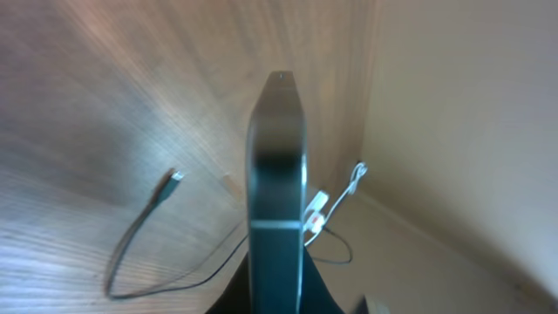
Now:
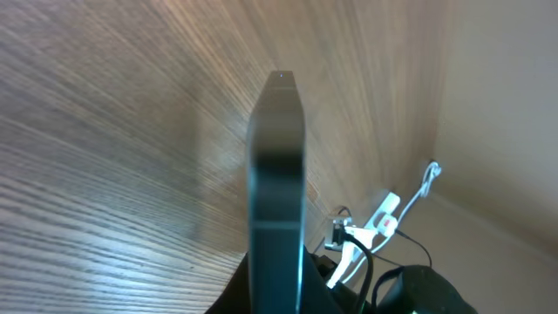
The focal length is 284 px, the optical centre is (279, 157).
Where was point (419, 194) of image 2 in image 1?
[347, 192]
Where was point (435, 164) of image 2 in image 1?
[362, 164]
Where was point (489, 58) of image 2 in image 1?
[407, 72]
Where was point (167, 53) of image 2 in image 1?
[51, 37]
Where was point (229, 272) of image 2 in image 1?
[144, 277]
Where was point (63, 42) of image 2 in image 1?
out of view
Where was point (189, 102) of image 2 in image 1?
[85, 95]
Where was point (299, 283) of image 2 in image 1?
on the gripper
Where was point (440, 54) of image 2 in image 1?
[367, 63]
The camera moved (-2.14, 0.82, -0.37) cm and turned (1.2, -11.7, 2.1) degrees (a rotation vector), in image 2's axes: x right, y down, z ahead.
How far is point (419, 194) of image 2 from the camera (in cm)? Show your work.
Match in image 1: (347, 192)
Lens distortion: small
With the camera's turn undone = (347, 192) rotated by (-1.2, 11.7, -2.1) degrees = (414, 197)
Disparity in x = 414 - 419 = -5 px, too small to triangulate
Estimated depth ~ 100.4 cm
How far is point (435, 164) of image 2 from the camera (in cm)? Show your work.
Match in image 1: (362, 164)
Lens distortion: small
With the camera's turn undone = (362, 164) rotated by (-1.2, 11.7, -2.1) degrees = (430, 166)
Disparity in x = 430 - 435 = -5 px, too small to triangulate
Estimated depth ~ 91.7 cm
